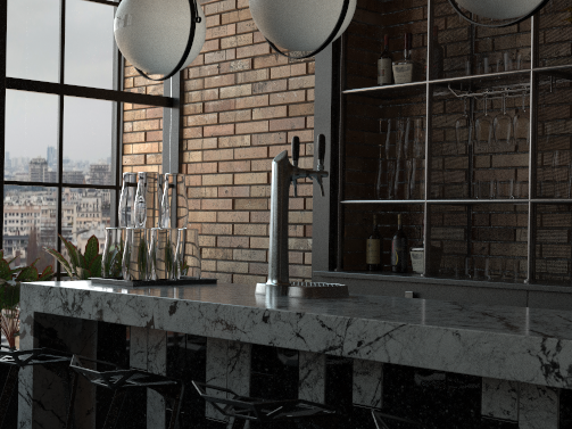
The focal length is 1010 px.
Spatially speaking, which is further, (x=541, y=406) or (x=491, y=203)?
(x=491, y=203)

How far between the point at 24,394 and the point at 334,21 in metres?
1.77

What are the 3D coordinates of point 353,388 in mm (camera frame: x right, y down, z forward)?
(185, 483, 2808)

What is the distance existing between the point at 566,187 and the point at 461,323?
7.13 ft

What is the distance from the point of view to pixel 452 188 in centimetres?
501

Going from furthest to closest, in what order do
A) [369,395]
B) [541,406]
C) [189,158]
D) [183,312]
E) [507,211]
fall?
[189,158]
[507,211]
[183,312]
[369,395]
[541,406]

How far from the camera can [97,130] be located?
580cm

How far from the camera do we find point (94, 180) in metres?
5.79

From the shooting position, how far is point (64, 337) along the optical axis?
3.73 metres

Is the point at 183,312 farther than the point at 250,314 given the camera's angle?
Yes

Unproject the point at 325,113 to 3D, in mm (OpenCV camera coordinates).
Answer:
(205, -527, 5267)

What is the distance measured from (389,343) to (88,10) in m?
3.88

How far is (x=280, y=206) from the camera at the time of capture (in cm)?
323

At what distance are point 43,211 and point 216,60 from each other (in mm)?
1339

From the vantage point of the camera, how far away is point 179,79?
20.1 ft

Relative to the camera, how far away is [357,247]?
17.7 ft

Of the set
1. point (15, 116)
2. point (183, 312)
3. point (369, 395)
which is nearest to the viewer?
point (369, 395)

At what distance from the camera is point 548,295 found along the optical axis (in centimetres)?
424

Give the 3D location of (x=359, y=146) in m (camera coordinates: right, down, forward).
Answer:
(0.39, -0.37, 5.43)

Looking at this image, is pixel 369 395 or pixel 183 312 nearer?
pixel 369 395

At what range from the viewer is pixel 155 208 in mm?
3712

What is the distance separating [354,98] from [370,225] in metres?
0.69

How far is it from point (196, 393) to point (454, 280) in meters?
1.65
